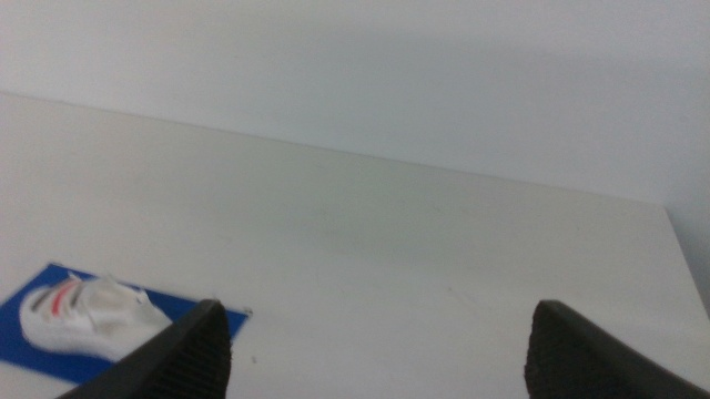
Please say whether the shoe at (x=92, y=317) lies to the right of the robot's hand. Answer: Nope
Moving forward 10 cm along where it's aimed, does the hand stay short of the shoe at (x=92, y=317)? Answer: Yep
